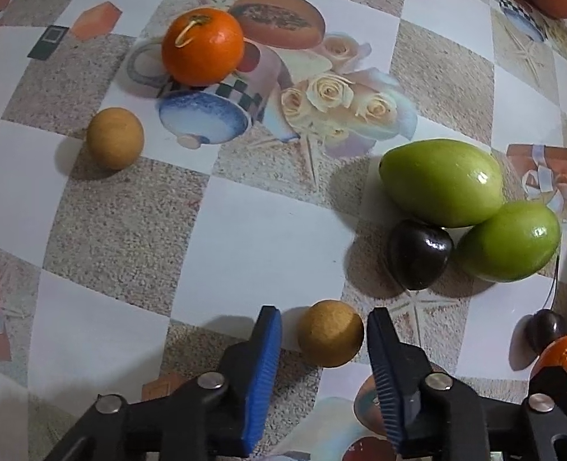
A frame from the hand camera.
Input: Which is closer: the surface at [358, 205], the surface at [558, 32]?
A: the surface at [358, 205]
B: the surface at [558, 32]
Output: A
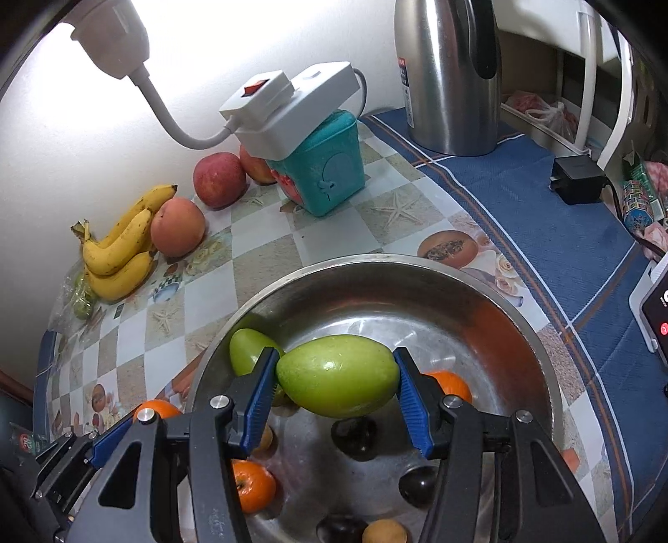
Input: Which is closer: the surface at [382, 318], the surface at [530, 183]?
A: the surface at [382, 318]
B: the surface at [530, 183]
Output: A
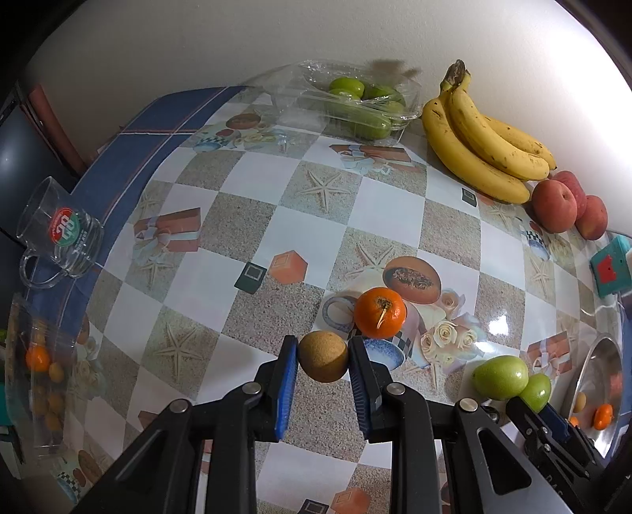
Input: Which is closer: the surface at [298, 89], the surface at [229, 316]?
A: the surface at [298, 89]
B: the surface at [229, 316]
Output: B
